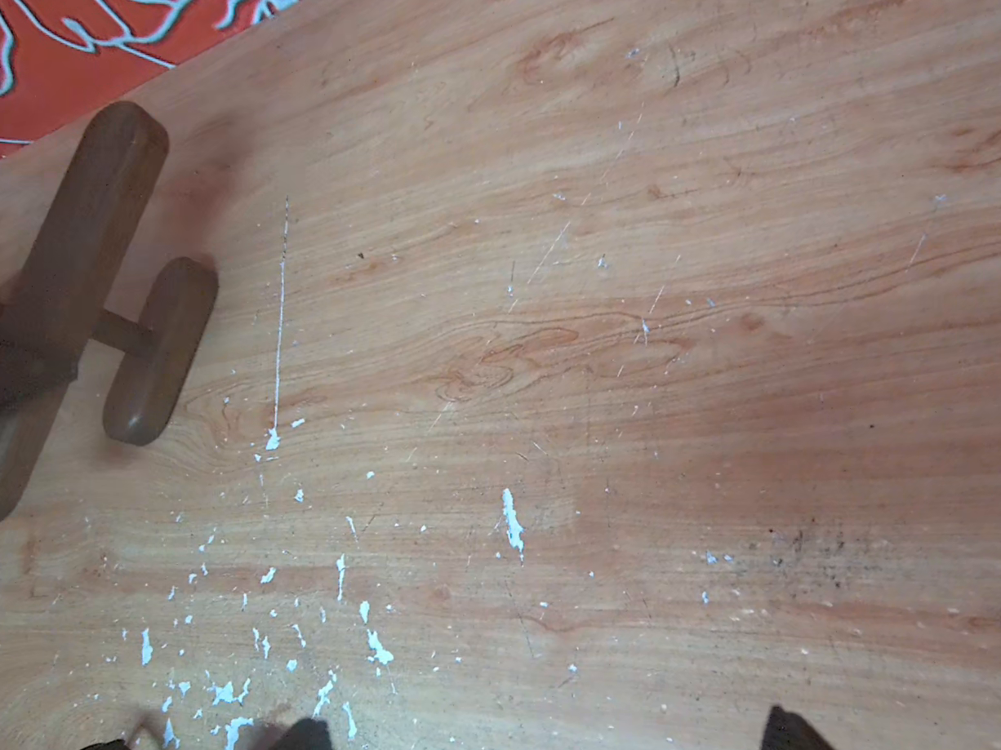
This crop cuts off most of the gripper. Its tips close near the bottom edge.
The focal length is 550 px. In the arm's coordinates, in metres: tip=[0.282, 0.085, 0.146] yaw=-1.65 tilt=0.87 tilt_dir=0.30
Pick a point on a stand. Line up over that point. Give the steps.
Stand: at (121, 159)
Going straight down, the gripper lands at: (689, 686)
Gap right in the image ~ -0.287 m
Gap up in the image ~ 0.256 m
Image right, in the arm's axes = (cos(yaw), sin(yaw)) = (cos(-1.65), sin(-1.65)) = (-0.079, -0.997)
Image up, in the arm's axes = (-sin(yaw), cos(yaw)) = (0.997, -0.079)
Move = gap right * image right + gap up * image up = -0.287 * (-0.079, -0.997) + 0.256 * (0.997, -0.079) = (0.278, 0.266) m
Target = tip + move = (0.282, 0.085) + (0.278, 0.266) = (0.560, 0.351) m
Distance to move = sqrt(0.278**2 + 0.266**2) = 0.385 m
Lined up before moving (within 0.02 m)? 0.385 >= 0.02, so no
